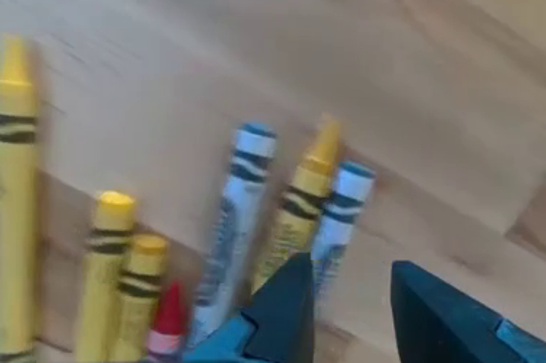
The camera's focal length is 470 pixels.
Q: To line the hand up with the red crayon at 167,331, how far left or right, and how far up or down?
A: Needs 5.0 centimeters left and 2.0 centimeters down to point at the red crayon at 167,331.
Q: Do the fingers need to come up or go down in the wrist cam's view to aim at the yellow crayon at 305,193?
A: Nudge it up.
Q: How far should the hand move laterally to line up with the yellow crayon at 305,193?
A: Best guess: 1.4 centimeters left.
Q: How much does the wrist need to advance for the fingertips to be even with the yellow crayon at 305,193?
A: The yellow crayon at 305,193: 1.3 centimeters.
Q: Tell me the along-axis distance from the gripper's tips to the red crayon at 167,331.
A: About 0.7 centimeters.
